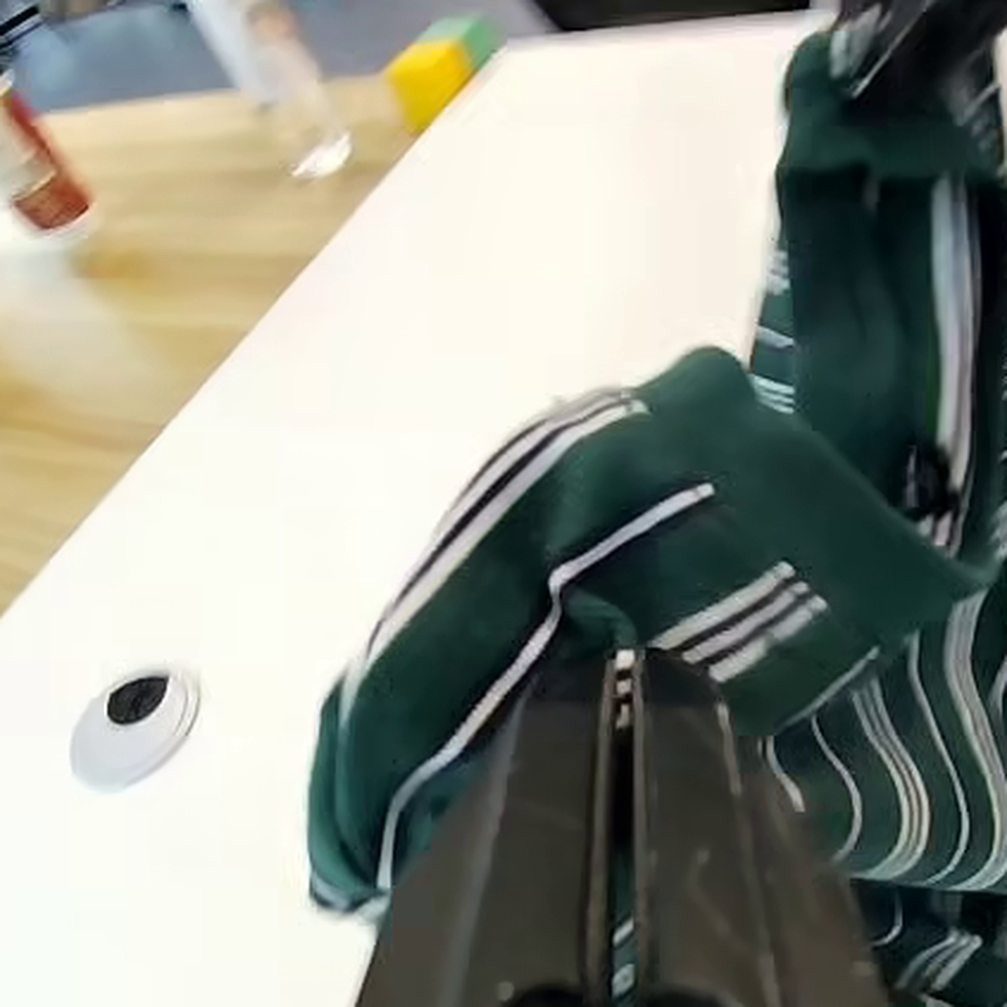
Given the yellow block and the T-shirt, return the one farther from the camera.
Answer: the yellow block
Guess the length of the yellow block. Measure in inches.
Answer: roughly 4 inches
